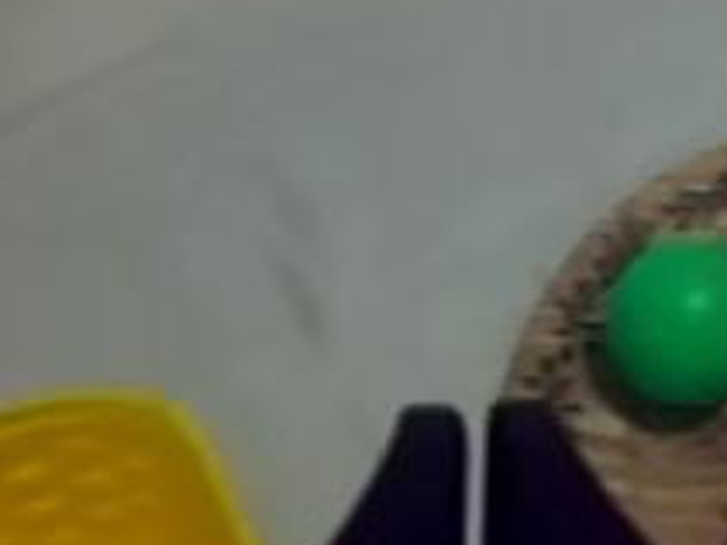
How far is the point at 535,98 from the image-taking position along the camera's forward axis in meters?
0.670

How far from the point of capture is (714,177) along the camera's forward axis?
0.610m

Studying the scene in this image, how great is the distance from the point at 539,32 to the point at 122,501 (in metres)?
0.334

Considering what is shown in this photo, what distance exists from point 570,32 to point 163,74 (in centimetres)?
22.1

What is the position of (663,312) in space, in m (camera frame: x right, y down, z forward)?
(0.119, 0.016, 0.521)

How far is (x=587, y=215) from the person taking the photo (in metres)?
0.627

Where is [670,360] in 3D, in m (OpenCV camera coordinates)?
(0.121, 0.036, 0.521)

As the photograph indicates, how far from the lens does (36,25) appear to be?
68.6 cm

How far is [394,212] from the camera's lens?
64.4 centimetres

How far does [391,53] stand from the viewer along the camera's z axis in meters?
0.702

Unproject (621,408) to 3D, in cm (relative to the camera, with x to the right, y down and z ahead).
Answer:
(11.0, 5.9, 56.2)

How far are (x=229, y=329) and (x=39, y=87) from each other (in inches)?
7.66

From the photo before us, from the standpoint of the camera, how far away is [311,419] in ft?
1.932

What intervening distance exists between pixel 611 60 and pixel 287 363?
0.762ft

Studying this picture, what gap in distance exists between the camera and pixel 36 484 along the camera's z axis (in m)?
0.519

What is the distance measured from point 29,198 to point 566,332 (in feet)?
0.953

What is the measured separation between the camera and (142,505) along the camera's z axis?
0.534 m
